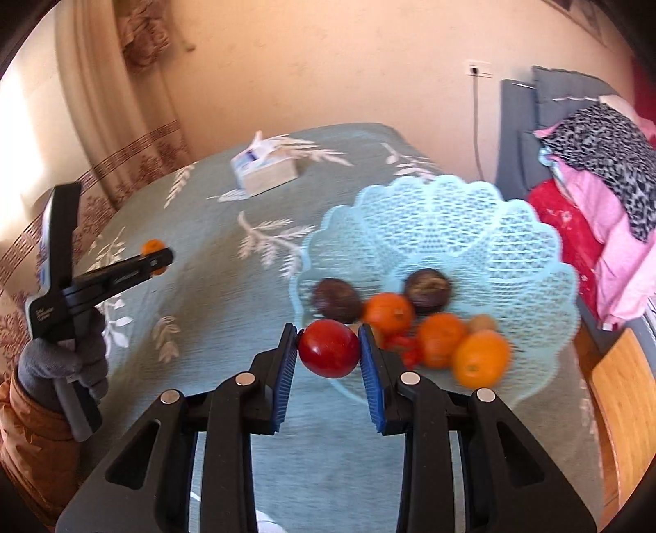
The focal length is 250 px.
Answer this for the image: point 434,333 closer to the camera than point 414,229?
yes
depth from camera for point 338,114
I'd say 101.2 centimeters.
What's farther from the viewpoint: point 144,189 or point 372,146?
Point 144,189 sits farther back.
